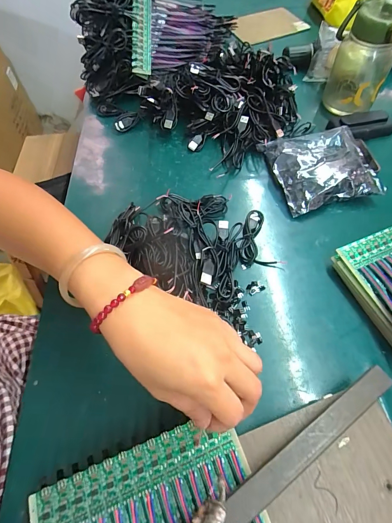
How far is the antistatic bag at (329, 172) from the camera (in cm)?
45.1
